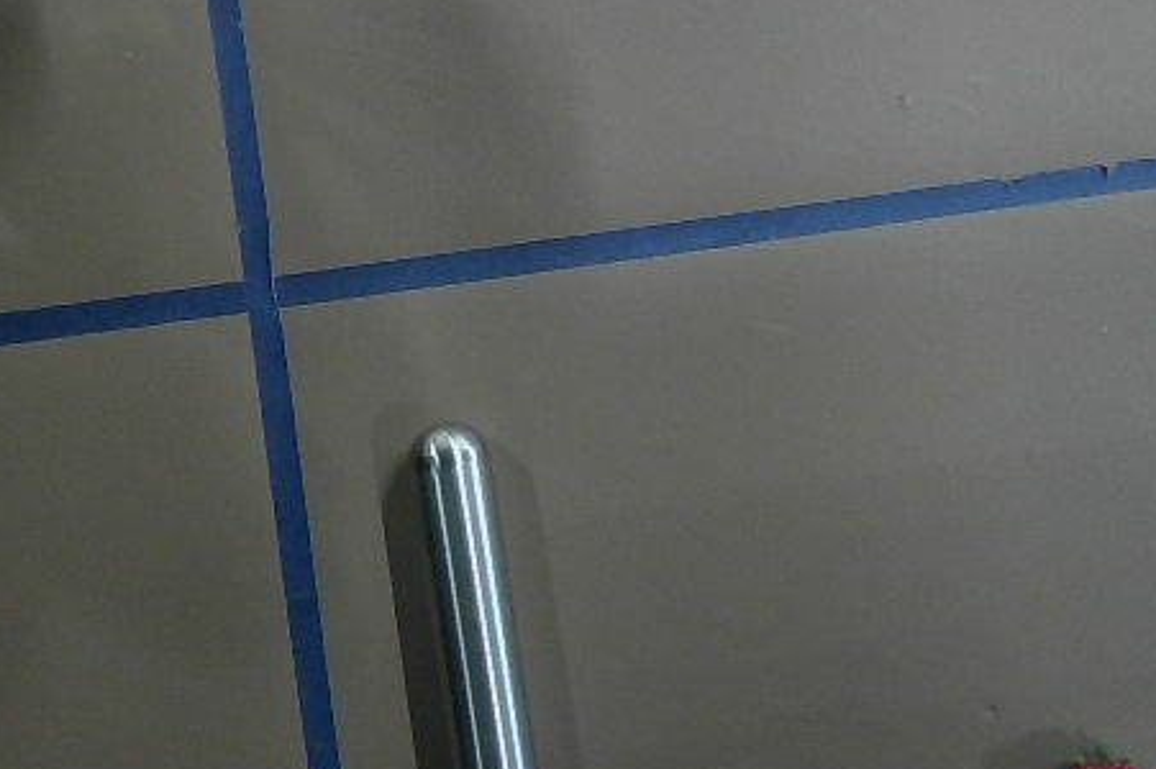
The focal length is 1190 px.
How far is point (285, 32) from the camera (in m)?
0.368
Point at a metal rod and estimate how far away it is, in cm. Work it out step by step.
Position in the image: (472, 593)
Endpoints: (450, 664), (514, 654)
Apparent size = sqrt((514 - 450)^2 + (664 - 654)^2) = 65 px
Real size: about 1.8 cm
Distance from the camera = focal length * real size / apparent size = 1190 * 1.8 / 65 = 33.0 cm
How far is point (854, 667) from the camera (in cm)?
36.7
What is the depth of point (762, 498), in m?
0.368
